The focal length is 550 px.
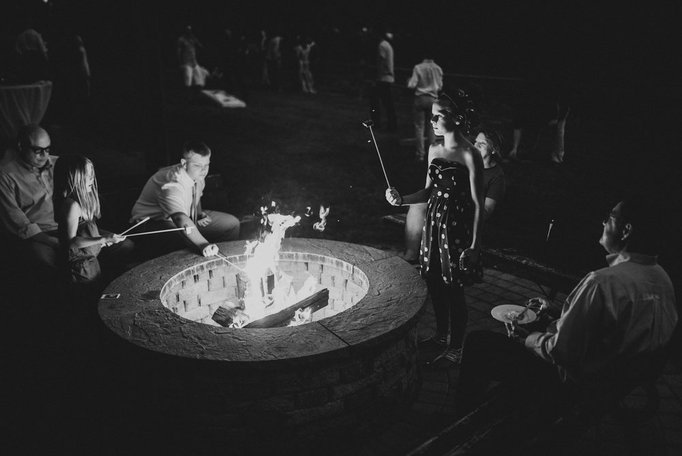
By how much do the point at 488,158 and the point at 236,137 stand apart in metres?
9.17

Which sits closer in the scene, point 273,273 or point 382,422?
point 382,422

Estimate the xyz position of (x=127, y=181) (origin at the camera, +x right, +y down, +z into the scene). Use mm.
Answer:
(-2896, -633, 7496)

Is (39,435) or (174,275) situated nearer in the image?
(39,435)

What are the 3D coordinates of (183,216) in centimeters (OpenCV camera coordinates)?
(-149, -11, 523)

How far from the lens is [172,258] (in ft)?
16.0

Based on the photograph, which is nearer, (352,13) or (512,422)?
(512,422)

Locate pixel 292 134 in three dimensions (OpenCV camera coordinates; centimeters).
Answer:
(-125, -240, 1414)

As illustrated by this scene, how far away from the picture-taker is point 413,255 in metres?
6.52

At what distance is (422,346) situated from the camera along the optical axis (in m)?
4.75

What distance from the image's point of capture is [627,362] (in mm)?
2838

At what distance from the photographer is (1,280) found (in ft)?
18.4

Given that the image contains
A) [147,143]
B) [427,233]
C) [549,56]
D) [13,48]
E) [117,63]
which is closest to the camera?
[427,233]

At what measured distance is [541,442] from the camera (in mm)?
2795

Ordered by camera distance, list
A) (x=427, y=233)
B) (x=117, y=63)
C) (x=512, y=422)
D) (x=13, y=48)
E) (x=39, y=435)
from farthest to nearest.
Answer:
(x=117, y=63), (x=13, y=48), (x=427, y=233), (x=39, y=435), (x=512, y=422)

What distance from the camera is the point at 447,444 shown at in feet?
9.37

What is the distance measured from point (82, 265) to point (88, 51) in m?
28.6

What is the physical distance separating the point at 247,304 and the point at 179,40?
17.3 meters

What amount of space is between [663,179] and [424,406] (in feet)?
31.1

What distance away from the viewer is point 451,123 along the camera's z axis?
414cm

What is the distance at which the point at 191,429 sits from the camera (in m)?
3.46

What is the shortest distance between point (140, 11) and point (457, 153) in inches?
185

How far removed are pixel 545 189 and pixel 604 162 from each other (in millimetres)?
3009
